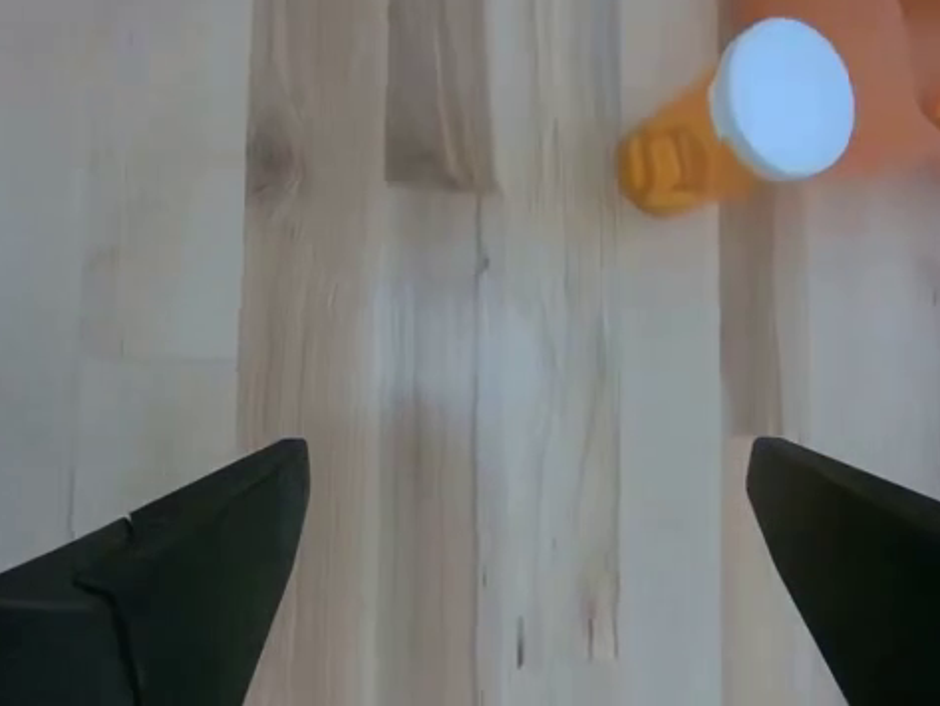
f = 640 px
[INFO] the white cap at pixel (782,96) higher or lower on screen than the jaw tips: higher
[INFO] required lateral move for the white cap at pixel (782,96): right
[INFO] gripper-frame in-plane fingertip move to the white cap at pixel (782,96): right 7.8 centimeters / up 6.0 centimeters
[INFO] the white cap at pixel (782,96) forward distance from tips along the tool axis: 9.9 centimeters
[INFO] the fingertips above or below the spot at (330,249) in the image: below
